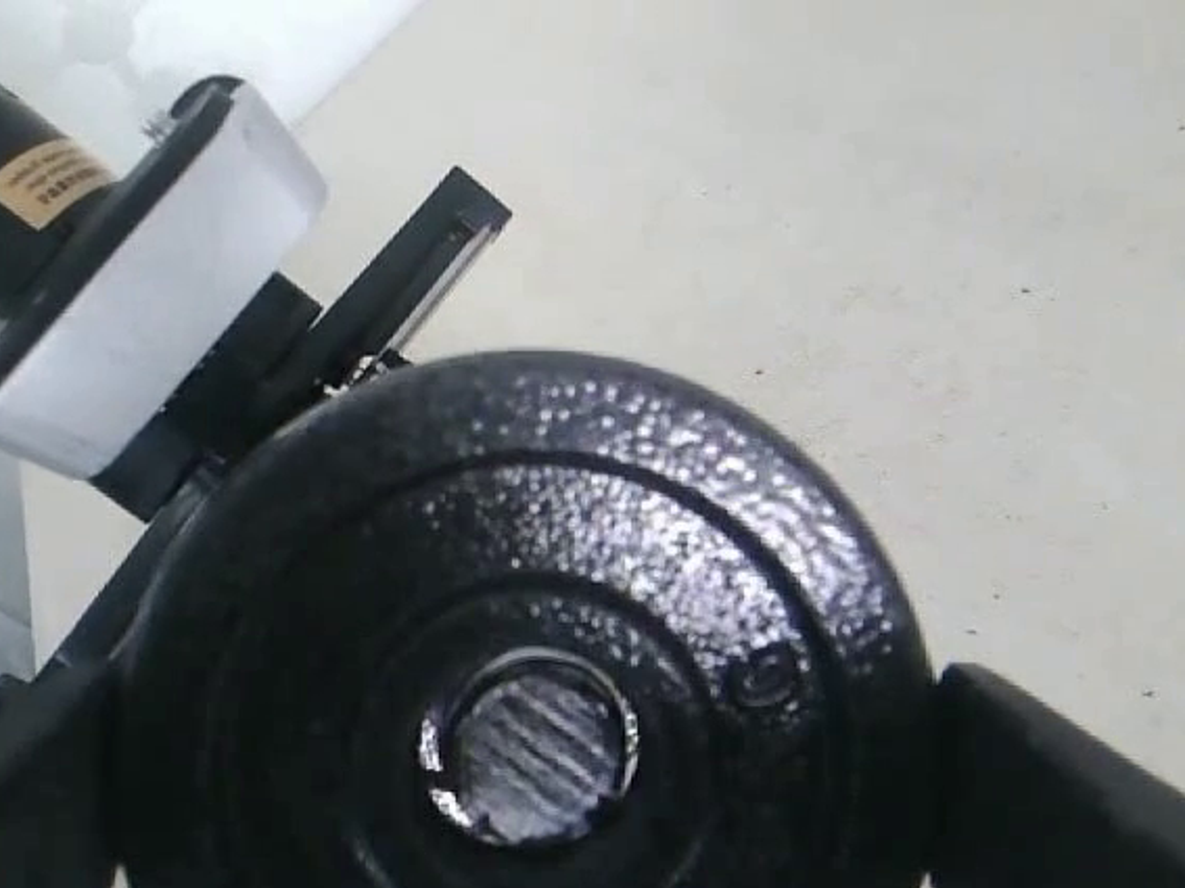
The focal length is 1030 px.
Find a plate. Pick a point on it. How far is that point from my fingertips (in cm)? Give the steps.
Where the fingertips would meet: at (533, 730), depth: about 12.0 cm
Plate: at (523, 690), depth: about 9.9 cm
Ahead = object depth - fingertip depth = 9.9 - 12.0 = -2.1 cm
Right of the fingertips: about -0.1 cm
Down from the fingertips: about -0.9 cm
Total distance = sqrt(ahead^2 + right^2 + down^2) = sqrt((-2.1)^2 + (-0.1)^2 + (-0.9)^2) = 2.3 cm
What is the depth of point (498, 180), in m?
0.642
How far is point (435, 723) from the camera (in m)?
0.098
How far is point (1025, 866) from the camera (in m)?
0.088
